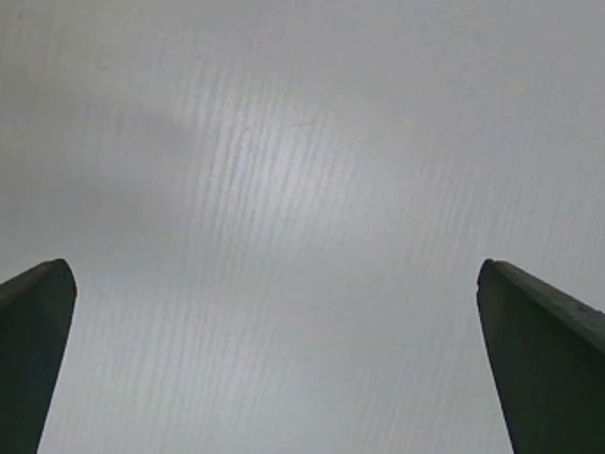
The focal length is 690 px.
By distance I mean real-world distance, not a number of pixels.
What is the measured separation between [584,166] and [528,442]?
25.0 cm

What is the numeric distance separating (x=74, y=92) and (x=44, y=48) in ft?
0.063

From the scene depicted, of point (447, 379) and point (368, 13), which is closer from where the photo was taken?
point (368, 13)

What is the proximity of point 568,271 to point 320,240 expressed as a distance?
0.137 metres

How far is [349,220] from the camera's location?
303mm

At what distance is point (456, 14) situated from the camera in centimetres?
30.2

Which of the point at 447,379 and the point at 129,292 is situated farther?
the point at 447,379

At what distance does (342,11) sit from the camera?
283mm

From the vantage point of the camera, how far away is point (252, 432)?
0.309m

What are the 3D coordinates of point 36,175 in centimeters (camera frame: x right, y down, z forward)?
(-10.3, -2.0, 25.6)

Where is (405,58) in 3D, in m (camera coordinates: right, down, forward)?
(0.044, -0.073, 0.298)

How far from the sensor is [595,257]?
355mm

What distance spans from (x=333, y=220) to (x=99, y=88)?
0.371 feet

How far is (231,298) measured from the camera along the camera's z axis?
0.292 m

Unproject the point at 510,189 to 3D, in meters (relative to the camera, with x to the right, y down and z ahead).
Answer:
(0.098, -0.018, 0.329)

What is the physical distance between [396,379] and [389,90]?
0.135m

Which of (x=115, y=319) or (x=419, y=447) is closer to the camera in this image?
(x=115, y=319)

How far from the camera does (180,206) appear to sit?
277 mm

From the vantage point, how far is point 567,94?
1.083ft

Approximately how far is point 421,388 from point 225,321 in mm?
106

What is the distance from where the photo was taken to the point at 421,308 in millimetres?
325
